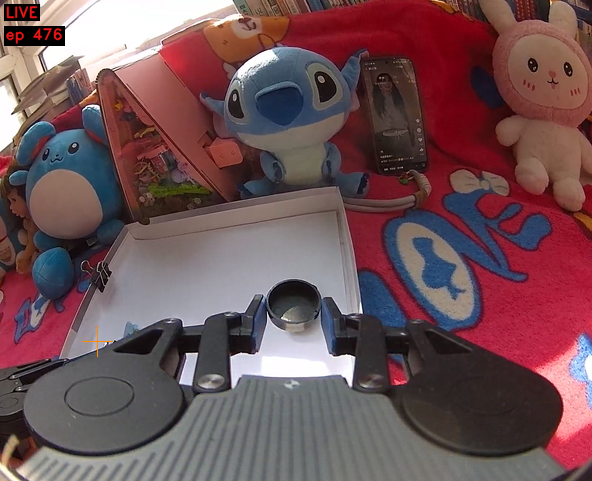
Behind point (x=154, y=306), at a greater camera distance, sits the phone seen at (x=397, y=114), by 2.3 inches.
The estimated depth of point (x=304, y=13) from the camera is 12.5 inches.
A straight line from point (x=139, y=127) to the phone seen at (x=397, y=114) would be 13.4 inches long.
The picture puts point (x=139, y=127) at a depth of 11.9 inches.
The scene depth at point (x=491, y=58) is 10.1 inches.
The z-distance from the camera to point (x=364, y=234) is 11.1 inches.
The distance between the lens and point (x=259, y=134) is 11.0 inches.
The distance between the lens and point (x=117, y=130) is 11.2 inches.
